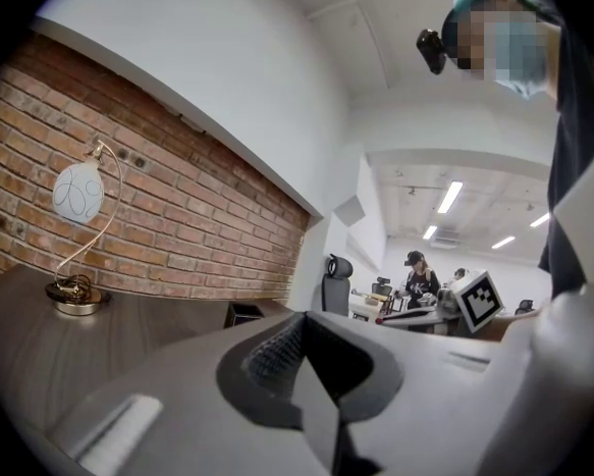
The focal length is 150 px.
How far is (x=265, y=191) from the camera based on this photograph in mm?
834

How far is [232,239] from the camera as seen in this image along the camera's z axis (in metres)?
0.708

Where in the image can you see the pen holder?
(241, 313)

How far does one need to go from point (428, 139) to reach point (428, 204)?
9.101ft

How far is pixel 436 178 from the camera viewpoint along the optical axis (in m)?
2.146

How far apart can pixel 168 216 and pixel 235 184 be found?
331 mm

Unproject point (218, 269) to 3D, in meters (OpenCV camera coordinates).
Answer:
(-0.364, 0.147, 0.660)

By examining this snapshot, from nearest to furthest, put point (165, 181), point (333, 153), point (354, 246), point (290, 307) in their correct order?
point (165, 181)
point (290, 307)
point (333, 153)
point (354, 246)

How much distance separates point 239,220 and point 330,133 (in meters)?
1.021

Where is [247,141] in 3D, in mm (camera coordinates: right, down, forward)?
(-203, -393, 547)

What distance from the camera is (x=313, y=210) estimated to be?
1059mm

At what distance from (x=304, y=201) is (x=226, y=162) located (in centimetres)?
50.3

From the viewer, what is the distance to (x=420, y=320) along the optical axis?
0.174 m

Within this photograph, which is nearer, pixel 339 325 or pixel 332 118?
pixel 339 325

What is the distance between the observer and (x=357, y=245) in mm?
1997

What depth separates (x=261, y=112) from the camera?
569 millimetres

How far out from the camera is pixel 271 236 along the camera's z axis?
91.7 centimetres

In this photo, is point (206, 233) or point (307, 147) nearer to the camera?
point (206, 233)
